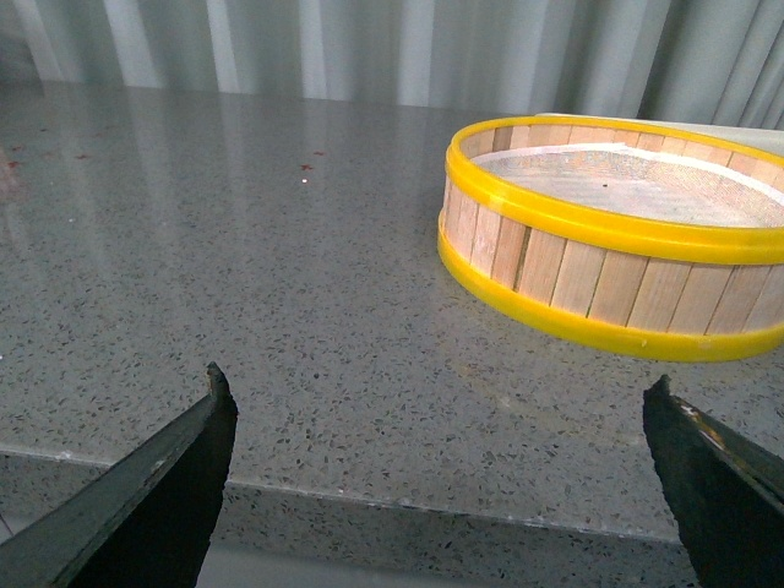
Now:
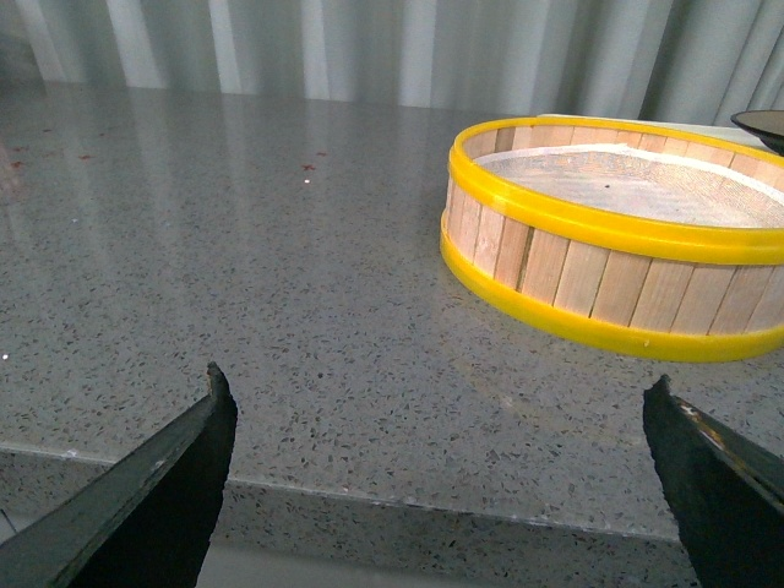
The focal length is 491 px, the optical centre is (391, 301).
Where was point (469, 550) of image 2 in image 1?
[466, 551]
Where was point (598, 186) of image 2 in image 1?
[596, 186]
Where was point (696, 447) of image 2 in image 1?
on the gripper
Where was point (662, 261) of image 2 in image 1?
[659, 261]
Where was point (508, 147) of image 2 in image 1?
[506, 146]
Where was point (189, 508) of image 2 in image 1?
on the gripper
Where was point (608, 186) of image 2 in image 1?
[606, 186]
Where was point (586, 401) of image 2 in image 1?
[583, 401]
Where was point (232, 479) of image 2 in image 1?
[228, 480]
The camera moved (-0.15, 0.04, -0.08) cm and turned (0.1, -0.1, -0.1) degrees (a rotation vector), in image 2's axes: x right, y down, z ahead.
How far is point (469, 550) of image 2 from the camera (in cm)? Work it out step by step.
Match in image 1: (466, 551)
Lens distortion: small
Without the rotation = (466, 551) rotated by (-0.1, 0.1, 0.1) degrees = (467, 552)
Disparity in x = 467 - 469 = -2 px, too small to triangulate
Estimated depth ~ 16.7 cm
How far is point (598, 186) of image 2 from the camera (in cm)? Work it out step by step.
Match in image 1: (596, 186)
Lens distortion: small
Without the rotation = (596, 186) rotated by (-0.1, 0.1, 0.1) degrees = (597, 187)
Disparity in x = 597 - 598 = -1 px, too small to triangulate
Estimated depth ~ 36.4 cm
